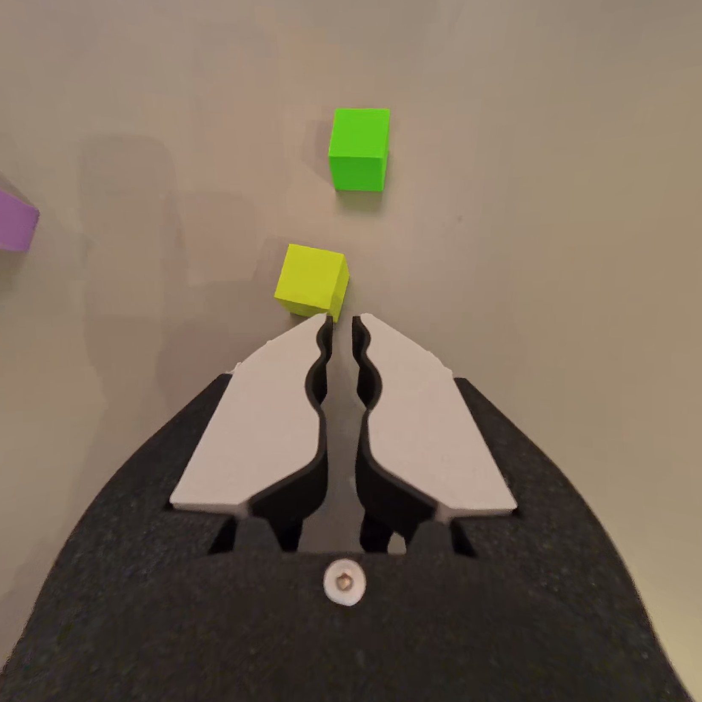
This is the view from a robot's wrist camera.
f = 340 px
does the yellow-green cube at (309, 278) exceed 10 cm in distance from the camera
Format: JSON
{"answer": true}
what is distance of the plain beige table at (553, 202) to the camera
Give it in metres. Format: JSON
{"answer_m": 0.169}
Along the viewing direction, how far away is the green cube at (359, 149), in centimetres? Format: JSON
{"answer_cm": 15.4}
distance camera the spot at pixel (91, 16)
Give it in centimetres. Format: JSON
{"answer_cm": 21.1}
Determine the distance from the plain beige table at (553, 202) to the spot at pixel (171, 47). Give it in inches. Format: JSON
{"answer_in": 9.4}
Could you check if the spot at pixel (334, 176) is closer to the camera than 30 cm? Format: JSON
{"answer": true}
